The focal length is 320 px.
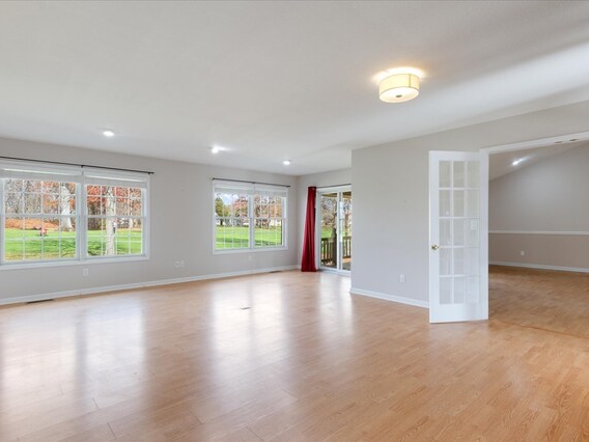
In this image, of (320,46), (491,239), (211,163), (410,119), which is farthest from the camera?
(491,239)

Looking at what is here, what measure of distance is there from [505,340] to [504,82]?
2.57 metres

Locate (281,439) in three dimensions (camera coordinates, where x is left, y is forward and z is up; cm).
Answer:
(7, 182, -125)

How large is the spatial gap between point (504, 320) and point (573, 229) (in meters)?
5.77

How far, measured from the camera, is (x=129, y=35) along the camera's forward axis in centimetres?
219

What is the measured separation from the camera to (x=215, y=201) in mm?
7296

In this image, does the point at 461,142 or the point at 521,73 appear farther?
the point at 461,142

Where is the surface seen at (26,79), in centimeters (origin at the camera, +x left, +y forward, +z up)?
(238, 291, 126)

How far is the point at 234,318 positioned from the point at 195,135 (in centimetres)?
270

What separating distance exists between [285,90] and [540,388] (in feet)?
10.7

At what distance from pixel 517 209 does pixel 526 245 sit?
3.37 ft

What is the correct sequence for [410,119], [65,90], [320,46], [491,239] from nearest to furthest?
[320,46]
[65,90]
[410,119]
[491,239]

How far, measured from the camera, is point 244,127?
4.31 m

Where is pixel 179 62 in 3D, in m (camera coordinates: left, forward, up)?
(0.91, 2.56, 1.26)

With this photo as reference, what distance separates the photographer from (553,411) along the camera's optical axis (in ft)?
6.62

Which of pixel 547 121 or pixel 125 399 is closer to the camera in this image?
pixel 125 399

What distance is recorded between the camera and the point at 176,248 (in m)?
6.70

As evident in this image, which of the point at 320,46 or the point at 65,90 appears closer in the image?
the point at 320,46

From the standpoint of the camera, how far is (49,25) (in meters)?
2.10

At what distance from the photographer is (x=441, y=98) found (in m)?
3.17

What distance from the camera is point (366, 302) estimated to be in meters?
4.91

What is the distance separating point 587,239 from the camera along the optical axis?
743 cm

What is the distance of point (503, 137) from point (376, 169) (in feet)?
6.07
